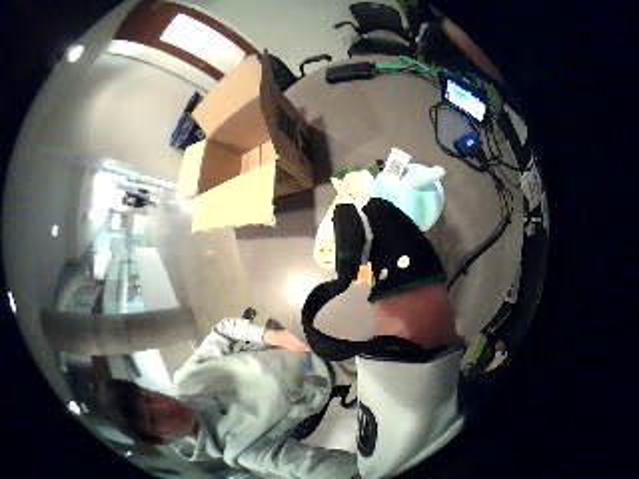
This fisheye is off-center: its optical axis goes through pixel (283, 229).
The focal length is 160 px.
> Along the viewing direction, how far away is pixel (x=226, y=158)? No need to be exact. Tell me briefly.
496 mm.
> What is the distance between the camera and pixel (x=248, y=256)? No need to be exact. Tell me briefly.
481 mm, roughly.
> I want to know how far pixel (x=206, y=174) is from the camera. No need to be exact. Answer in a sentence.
It's about 436 mm away.
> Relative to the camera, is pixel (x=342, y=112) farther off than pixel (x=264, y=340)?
No
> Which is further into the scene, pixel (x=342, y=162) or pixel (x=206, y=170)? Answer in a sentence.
Pixel (x=206, y=170), it's more distant.
